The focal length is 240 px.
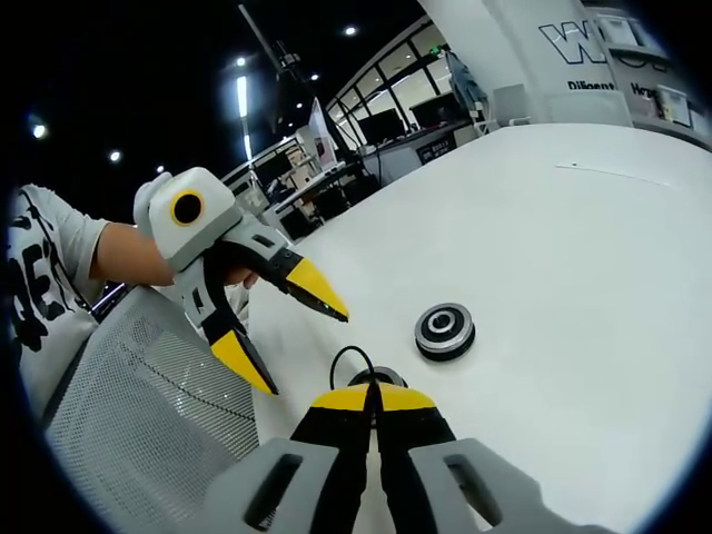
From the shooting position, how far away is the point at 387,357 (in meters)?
0.176

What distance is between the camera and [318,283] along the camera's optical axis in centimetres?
14.7

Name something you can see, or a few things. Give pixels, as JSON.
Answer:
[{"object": "rubber ring", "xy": [339, 356]}]

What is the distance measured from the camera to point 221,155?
3.906 m

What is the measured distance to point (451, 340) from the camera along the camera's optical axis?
140 millimetres

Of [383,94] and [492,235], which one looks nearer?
[492,235]

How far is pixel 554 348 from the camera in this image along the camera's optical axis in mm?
108

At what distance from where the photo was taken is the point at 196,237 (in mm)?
148

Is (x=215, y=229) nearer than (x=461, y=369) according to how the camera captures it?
No

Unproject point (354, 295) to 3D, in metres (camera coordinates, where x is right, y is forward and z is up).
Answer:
(-0.014, 0.272, -0.026)

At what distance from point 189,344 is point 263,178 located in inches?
142.52

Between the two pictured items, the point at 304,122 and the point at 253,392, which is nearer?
the point at 253,392

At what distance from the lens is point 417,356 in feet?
0.535

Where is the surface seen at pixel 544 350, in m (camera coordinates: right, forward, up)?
(0.112, 0.111, -0.049)

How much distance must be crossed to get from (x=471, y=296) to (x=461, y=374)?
73mm

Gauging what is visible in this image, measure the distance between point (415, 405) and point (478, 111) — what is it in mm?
2572

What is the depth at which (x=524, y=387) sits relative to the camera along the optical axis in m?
0.102

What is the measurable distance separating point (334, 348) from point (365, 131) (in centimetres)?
276.7
